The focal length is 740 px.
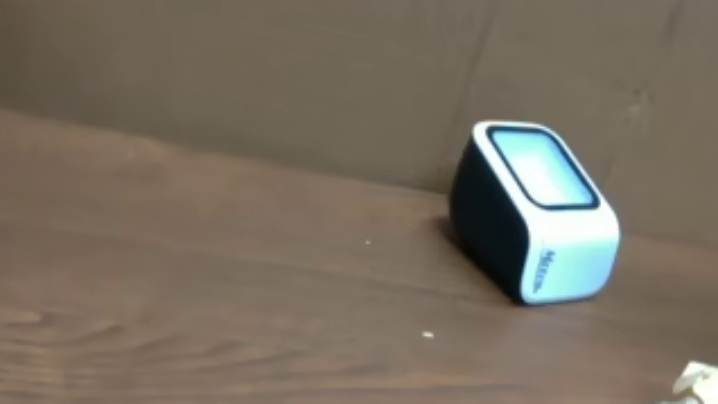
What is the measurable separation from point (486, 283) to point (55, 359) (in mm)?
293

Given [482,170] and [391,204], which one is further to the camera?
[391,204]

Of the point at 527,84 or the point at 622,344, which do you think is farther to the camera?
the point at 527,84

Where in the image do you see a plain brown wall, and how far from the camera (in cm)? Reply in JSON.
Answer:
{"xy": [208, 5], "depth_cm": 57.4}

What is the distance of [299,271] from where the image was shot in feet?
1.552

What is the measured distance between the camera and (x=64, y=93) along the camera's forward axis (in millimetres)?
595

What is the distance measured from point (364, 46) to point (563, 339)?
27.4 cm

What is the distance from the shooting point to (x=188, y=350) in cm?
37.7

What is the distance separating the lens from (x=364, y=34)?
58.8 cm

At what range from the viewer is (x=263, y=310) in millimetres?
427

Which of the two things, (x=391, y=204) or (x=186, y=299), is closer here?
(x=186, y=299)

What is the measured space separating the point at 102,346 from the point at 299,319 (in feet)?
0.368

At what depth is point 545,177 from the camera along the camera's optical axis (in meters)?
0.524

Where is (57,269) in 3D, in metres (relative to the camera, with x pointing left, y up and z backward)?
(0.170, -0.039, -0.413)

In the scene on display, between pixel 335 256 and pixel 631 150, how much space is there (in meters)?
0.298

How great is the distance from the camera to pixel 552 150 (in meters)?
0.551

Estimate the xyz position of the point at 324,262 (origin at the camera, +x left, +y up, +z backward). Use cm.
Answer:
(2.3, -4.2, -49.2)

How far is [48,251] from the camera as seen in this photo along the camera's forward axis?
1.402ft
